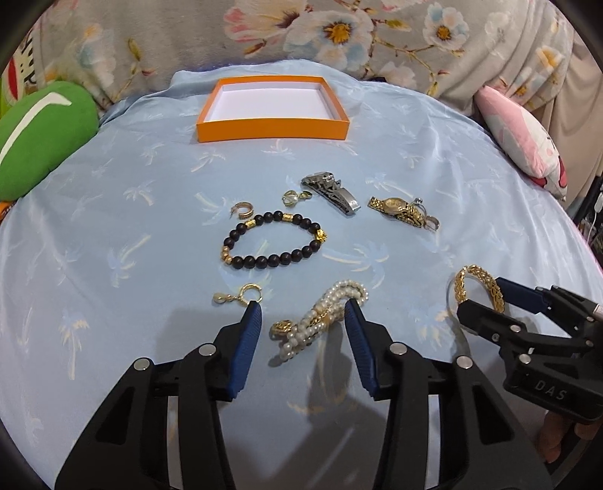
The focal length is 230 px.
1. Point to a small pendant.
(296, 196)
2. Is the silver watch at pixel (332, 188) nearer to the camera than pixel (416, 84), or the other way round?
silver watch at pixel (332, 188)
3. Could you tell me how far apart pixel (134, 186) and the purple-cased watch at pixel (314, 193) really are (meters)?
not found
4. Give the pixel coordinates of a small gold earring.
(239, 297)
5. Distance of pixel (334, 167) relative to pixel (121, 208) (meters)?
0.233
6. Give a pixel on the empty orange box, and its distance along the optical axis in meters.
(271, 107), 0.358m
